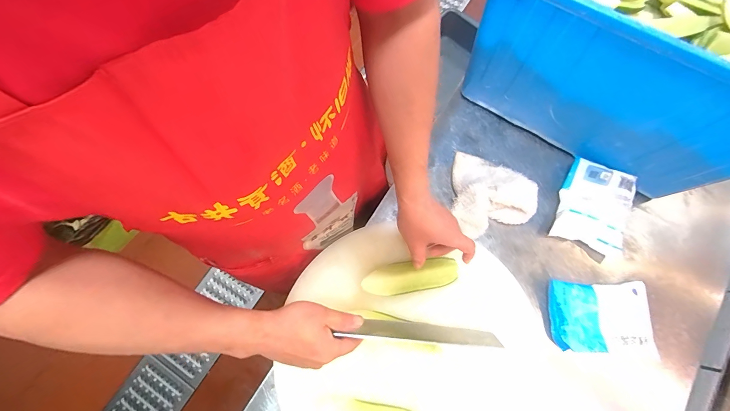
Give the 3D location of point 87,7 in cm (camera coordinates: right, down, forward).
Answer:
(-12.3, -8.7, 14.4)

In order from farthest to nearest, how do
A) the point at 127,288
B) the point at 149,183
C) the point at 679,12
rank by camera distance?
the point at 679,12 → the point at 127,288 → the point at 149,183

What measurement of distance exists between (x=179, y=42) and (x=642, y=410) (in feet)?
2.557

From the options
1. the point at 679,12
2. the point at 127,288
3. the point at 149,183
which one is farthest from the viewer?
the point at 679,12

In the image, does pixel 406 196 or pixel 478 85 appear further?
pixel 478 85

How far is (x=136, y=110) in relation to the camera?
0.188m

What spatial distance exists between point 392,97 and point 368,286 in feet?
0.951

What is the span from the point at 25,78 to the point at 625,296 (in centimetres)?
76.7

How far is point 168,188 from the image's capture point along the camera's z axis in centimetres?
24.4

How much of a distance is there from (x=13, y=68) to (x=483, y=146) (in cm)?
64.5

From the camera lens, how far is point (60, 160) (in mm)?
186

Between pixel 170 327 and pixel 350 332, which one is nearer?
pixel 170 327

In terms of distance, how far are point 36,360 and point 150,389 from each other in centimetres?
50.3

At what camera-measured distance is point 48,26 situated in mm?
142

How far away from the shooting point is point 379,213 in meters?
0.623

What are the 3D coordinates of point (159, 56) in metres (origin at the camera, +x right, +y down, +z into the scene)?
(-0.107, -0.078, 0.170)

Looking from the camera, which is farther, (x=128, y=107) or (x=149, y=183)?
(x=149, y=183)

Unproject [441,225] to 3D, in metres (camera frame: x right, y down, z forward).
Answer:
(0.109, 0.029, 0.464)

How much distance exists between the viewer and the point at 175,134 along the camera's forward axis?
212 mm

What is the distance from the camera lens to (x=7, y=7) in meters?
0.131

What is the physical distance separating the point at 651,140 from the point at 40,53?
2.263 ft

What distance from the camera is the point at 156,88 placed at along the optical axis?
183 millimetres

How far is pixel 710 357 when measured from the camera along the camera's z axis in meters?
0.572
